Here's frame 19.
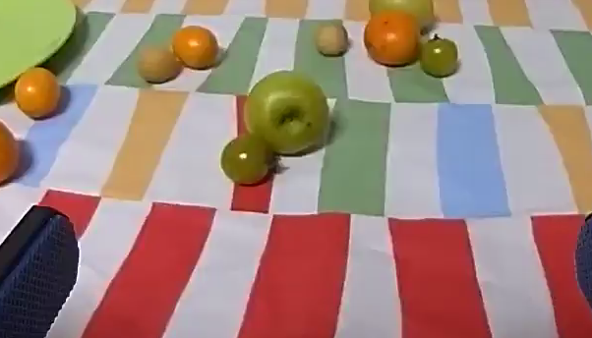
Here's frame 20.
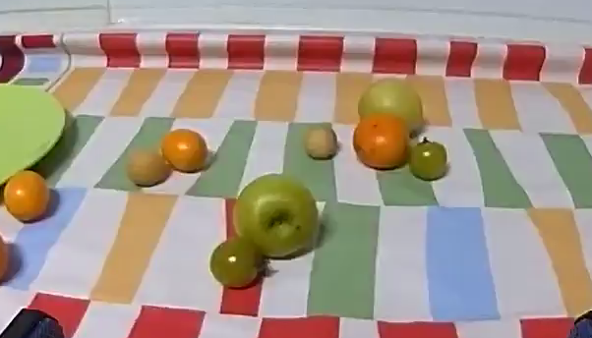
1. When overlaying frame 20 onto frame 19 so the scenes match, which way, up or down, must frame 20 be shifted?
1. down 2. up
2.
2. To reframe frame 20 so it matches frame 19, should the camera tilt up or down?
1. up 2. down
2.
